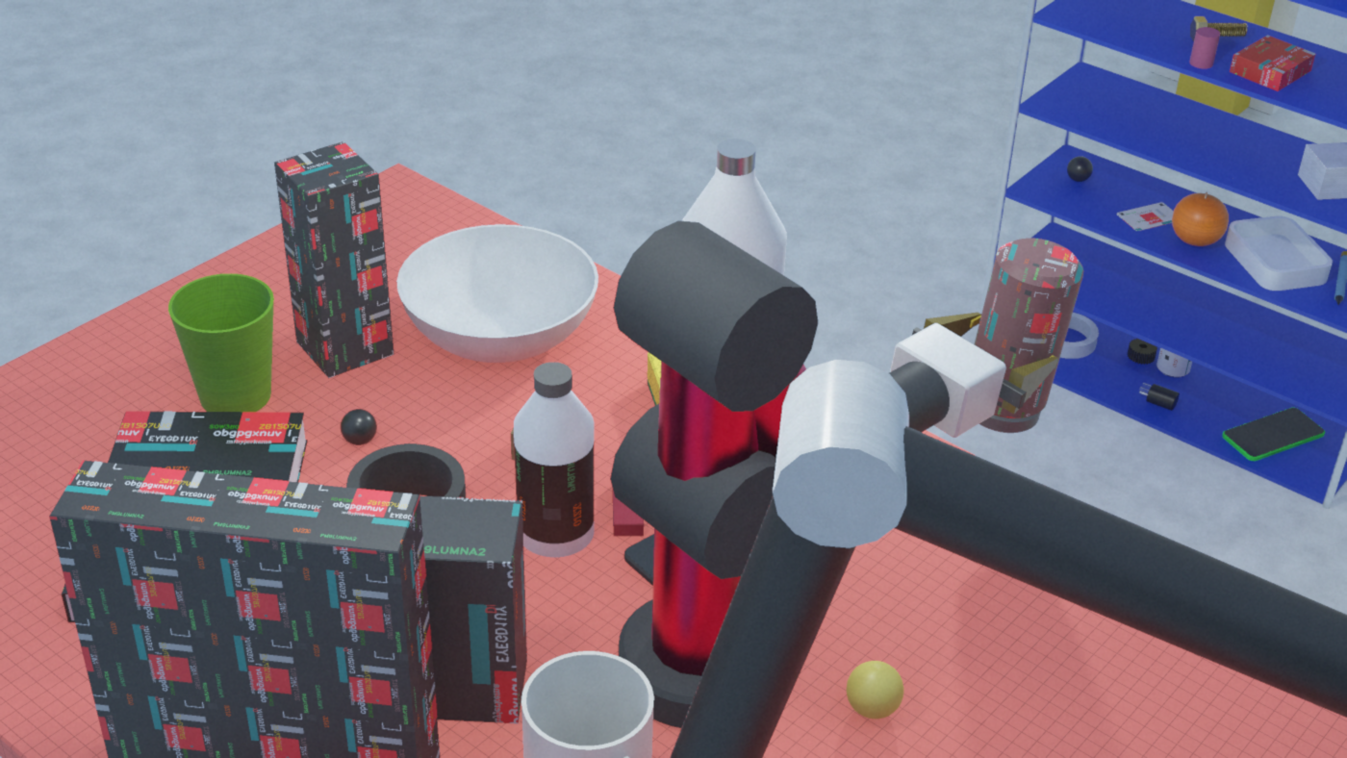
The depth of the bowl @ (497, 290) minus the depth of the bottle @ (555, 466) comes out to 1.1 ft.
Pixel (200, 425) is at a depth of 5.1 ft.
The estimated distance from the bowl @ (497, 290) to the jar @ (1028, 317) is 1.9 ft.
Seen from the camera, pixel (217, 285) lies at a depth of 5.3 ft.
